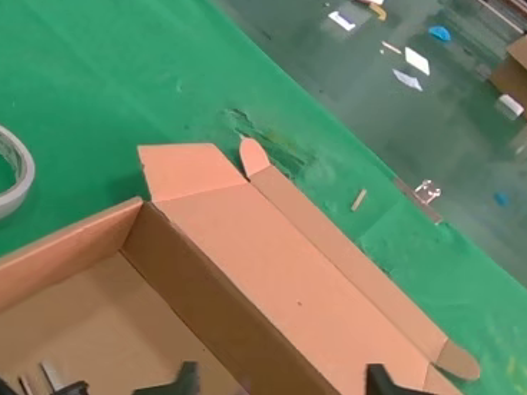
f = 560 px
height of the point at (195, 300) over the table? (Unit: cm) 2.2
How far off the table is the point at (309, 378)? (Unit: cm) 4.4
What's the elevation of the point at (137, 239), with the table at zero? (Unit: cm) 2.4
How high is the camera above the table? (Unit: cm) 30.9
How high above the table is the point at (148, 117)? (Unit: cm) 0.0
